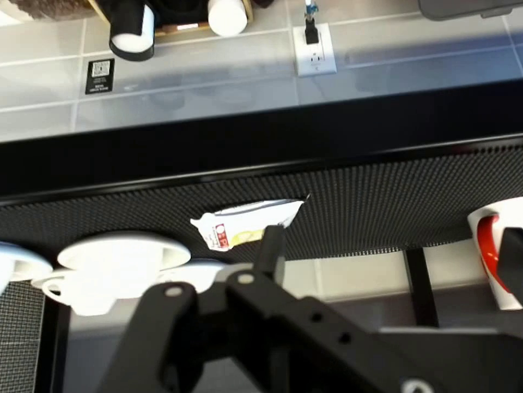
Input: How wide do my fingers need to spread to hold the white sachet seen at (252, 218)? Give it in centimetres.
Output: 3.4cm
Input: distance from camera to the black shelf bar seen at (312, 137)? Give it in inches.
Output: 11.4in
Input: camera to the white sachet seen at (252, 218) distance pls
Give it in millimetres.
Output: 332mm
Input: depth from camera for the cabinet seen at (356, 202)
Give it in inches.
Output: 14.6in
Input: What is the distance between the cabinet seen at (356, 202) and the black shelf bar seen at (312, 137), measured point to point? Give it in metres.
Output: 0.103m
